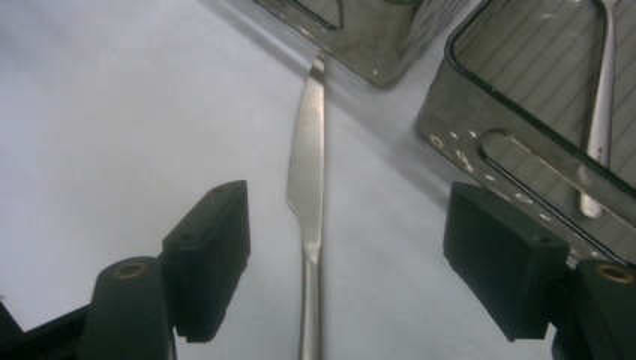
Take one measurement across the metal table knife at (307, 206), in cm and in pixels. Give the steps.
True size ≈ 1.8 cm
Opposite edges: (290, 206), (321, 206)
Apparent size = 321 - 290 = 31 px
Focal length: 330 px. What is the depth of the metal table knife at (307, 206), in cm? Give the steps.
Depth = focal length × true size / apparent size = 330 × 1.8 / 31 = 19.2 cm
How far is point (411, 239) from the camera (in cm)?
18.1
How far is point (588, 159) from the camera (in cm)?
10.6
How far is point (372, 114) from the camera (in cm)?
19.9
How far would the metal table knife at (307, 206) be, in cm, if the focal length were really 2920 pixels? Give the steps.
Depth = focal length × true size / apparent size = 2920 × 1.8 / 31 = 169.5 cm
